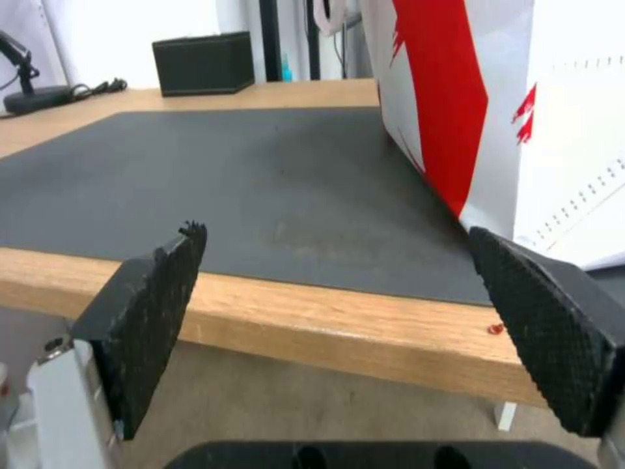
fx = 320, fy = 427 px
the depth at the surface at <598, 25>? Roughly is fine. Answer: 16 centimetres
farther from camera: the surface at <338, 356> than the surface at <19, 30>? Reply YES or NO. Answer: NO
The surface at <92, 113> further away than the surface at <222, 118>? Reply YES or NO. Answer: YES
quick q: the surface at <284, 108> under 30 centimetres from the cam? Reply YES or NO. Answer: NO
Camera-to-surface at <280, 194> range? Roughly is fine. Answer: 33 centimetres
